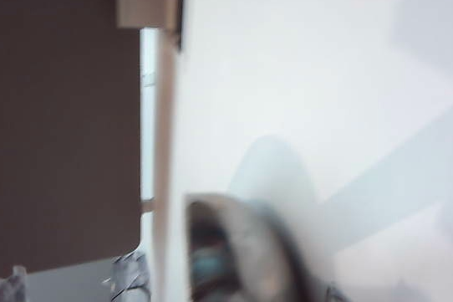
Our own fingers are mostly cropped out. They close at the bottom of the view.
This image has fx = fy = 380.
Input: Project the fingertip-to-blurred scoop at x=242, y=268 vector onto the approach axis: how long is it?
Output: About 0.054 meters along the axis.
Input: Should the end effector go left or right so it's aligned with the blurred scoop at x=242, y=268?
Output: Right, that's it.
